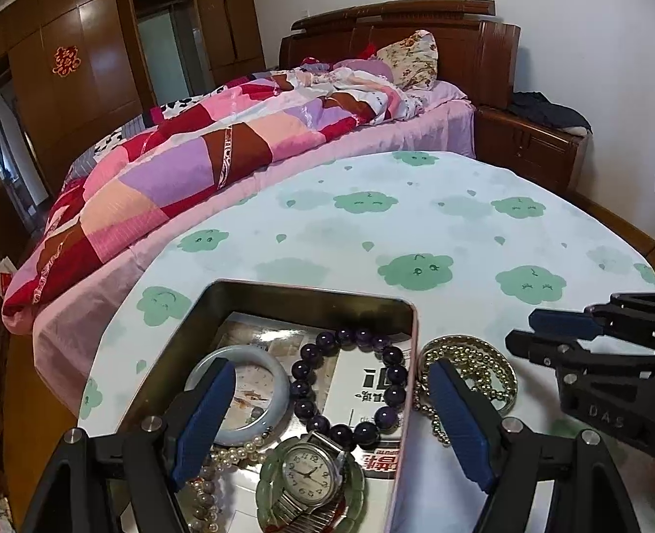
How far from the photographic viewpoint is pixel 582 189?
1167 millimetres

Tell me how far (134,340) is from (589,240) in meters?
0.476

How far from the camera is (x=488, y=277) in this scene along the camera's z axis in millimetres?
236

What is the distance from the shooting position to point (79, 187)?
911 mm

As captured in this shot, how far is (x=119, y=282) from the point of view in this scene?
0.603 metres

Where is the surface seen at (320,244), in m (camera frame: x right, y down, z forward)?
(-0.007, -0.022, 0.298)

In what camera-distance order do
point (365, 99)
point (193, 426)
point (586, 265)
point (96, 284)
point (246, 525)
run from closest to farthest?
1. point (193, 426)
2. point (246, 525)
3. point (586, 265)
4. point (96, 284)
5. point (365, 99)

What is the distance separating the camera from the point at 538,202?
0.978 feet

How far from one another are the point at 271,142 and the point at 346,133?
0.933 ft

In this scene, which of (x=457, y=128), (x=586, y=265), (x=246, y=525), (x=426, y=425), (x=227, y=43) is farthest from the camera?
(x=227, y=43)

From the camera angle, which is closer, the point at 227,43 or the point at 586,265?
the point at 586,265

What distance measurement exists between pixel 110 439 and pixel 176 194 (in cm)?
75.0

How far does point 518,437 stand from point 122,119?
3320mm

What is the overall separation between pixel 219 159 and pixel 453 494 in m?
0.841

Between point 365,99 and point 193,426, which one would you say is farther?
point 365,99

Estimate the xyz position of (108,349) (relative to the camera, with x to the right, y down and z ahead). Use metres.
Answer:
(-0.205, 0.074, 0.220)

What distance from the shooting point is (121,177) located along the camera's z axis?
67.2 centimetres

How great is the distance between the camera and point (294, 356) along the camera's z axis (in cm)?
20.7

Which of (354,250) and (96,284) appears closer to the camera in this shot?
(354,250)

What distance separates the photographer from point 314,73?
1.557 m

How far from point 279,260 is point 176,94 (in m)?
3.902

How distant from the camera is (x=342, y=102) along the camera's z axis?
3.397ft

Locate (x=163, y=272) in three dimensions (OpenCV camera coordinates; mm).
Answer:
(-176, 4, 290)
